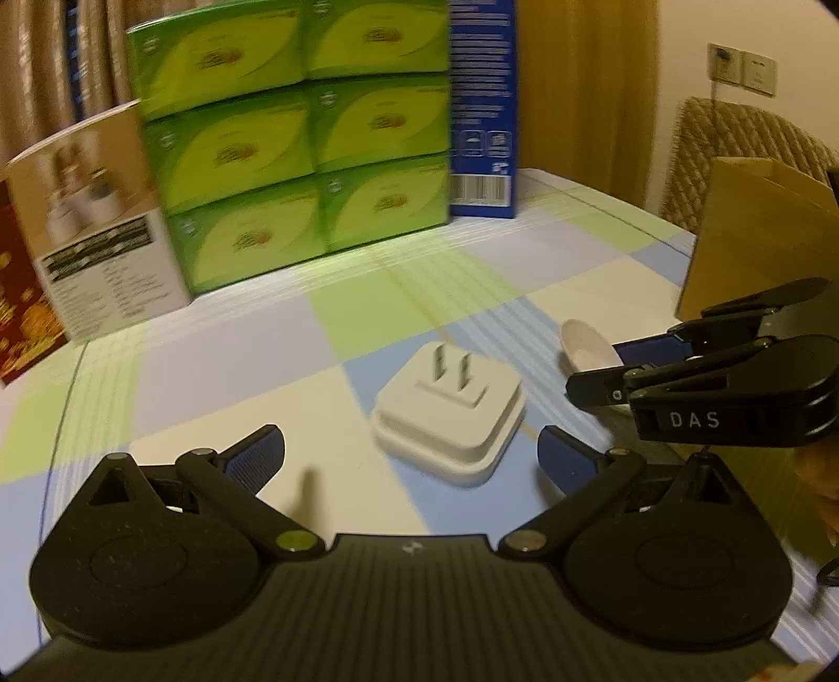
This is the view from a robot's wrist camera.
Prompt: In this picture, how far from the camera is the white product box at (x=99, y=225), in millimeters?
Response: It's 229 mm away.

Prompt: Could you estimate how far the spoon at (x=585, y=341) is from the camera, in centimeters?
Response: About 22.2 cm.

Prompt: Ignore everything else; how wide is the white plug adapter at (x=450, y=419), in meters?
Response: Somewhere near 0.064 m.

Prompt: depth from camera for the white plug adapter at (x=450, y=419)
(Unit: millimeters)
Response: 165 mm, roughly.

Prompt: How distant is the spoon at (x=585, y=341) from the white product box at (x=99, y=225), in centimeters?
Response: Looks like 36.5 cm.

